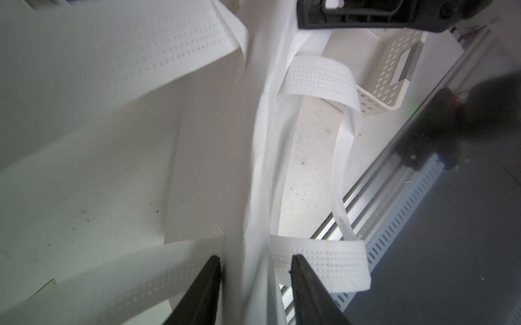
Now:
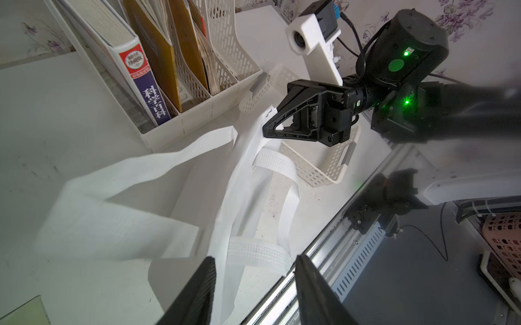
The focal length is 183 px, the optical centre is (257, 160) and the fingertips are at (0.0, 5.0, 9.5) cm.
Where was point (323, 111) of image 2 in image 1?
out of view
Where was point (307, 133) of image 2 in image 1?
[390, 8]
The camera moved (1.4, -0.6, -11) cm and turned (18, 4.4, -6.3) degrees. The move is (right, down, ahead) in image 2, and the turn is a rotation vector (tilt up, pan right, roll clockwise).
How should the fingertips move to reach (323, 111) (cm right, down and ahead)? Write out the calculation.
In image 1: out of view, so can't triangulate
Depth ≈ 22.9 cm
Right of the camera ≈ 8.3 cm
Down from the camera ≈ -5.7 cm
From the fingertips = (right, down, depth) - fingertips = (8.3, -5.7, 22.9) - (0.0, 5.0, 9.5) = (8.3, -10.7, 13.4) cm
Between the fingers? no
